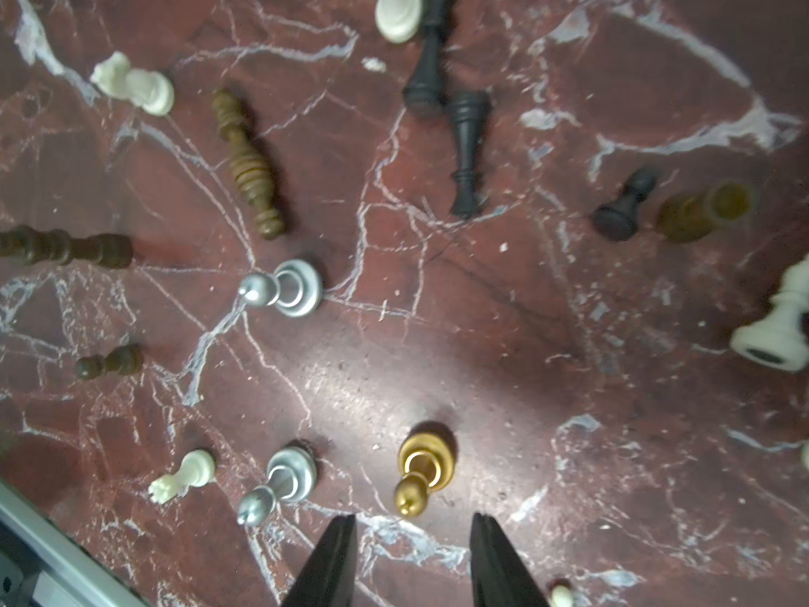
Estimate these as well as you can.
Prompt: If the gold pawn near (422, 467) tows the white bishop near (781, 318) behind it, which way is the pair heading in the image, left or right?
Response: left

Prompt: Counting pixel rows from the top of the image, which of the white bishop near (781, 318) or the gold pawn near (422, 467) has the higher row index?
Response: the gold pawn

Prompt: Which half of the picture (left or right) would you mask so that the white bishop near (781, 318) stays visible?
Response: left

